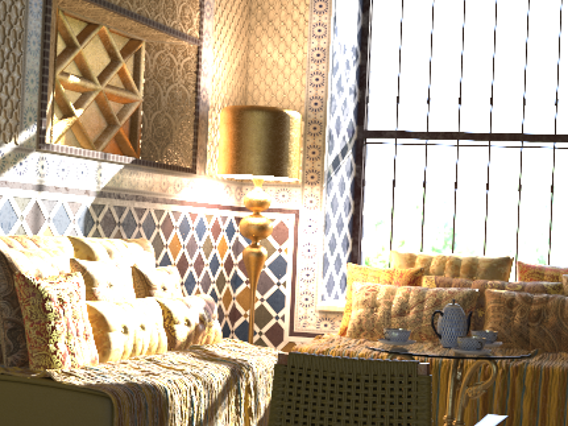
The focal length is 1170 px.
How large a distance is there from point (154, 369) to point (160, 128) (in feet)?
10.4

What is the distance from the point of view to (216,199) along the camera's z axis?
11099mm

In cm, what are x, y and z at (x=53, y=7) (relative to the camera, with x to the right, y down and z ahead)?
(-165, -148, 873)

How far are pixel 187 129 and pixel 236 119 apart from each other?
0.46 metres

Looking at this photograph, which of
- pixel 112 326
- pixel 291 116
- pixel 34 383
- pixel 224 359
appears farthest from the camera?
pixel 291 116

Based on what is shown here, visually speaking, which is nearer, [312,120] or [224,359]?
[224,359]

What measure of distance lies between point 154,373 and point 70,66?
2876 millimetres

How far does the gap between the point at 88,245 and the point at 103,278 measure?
1.72 ft

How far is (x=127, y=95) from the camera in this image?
32.7 feet

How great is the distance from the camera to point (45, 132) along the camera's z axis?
8400 millimetres

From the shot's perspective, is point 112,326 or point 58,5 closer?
point 112,326

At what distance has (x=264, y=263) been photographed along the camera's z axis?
420 inches

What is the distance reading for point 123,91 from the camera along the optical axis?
9957mm

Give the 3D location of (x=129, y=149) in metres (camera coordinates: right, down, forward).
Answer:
(-1.29, -0.53, 10.08)

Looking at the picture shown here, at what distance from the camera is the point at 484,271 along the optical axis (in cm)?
1044

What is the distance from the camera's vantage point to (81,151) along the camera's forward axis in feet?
29.0

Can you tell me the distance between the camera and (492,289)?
10120 mm

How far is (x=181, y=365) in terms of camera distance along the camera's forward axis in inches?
318

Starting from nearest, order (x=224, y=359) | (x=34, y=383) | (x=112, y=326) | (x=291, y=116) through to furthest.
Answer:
(x=34, y=383), (x=112, y=326), (x=224, y=359), (x=291, y=116)

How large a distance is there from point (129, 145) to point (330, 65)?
2.33 metres

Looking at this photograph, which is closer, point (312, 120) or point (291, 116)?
point (291, 116)

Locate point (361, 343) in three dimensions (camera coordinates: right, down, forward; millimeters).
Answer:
(678, 1139, 10148)

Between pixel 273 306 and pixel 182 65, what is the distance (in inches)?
99.7
